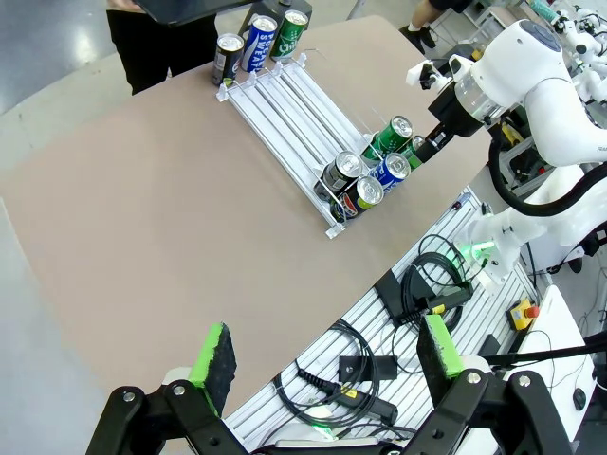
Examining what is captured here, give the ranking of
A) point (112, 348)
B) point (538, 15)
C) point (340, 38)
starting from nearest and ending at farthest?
point (112, 348) < point (340, 38) < point (538, 15)

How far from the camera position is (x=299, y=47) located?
2.597 ft

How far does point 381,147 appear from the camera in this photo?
661 millimetres

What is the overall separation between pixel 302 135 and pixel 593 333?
3.295 metres

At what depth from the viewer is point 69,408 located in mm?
1040

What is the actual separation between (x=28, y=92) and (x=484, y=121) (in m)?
2.075

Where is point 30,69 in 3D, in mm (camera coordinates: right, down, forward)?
(-1574, -933, 1374)

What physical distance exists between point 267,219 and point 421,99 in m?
0.595

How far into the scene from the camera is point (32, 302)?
1.114 m

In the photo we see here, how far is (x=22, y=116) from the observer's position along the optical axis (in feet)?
4.264

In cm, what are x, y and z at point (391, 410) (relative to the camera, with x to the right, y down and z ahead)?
(20.3, 41.4, 69.9)

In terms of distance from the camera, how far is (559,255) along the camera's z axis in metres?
1.857

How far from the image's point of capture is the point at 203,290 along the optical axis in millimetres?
550

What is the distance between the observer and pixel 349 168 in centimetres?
56.5

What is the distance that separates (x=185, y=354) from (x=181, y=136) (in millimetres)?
396

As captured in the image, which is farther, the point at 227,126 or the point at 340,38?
the point at 340,38

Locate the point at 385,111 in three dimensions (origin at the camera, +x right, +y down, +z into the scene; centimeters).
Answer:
(20.8, -30.2, 81.7)

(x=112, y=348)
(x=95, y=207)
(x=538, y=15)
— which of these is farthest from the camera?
(x=538, y=15)

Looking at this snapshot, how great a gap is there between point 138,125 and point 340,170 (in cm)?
39.4

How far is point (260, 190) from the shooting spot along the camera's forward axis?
2.094ft

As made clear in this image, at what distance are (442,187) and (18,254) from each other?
1.647 metres

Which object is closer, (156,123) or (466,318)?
(156,123)

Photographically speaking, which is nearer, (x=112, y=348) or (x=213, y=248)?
(x=112, y=348)
